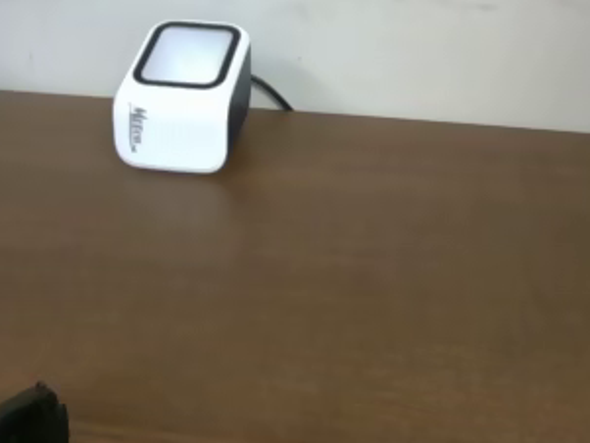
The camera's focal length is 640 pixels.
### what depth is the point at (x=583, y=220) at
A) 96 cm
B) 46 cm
B

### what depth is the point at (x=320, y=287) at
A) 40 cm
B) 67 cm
A

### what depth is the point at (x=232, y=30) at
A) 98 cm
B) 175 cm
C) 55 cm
C

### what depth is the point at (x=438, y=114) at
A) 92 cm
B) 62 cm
B

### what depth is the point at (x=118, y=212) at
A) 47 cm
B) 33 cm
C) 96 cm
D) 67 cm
A

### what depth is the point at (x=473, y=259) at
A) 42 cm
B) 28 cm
A

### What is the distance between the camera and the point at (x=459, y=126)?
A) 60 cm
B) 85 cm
A

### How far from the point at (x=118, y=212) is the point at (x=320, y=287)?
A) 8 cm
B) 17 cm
B

